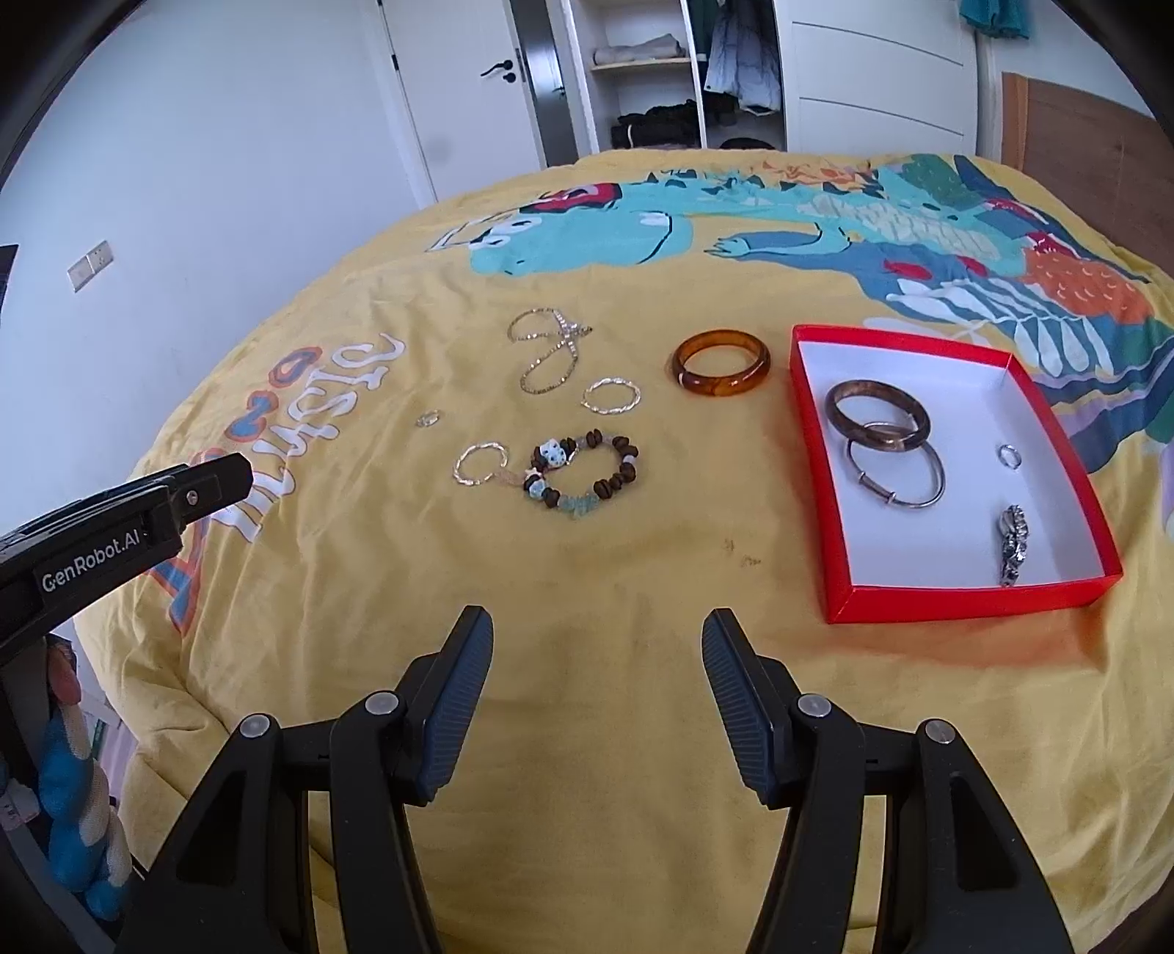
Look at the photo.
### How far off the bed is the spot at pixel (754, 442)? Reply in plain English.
Its height is 0mm.

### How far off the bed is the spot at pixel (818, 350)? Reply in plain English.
Its height is 17mm.

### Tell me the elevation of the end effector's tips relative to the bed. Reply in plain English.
The tips are 74mm up.

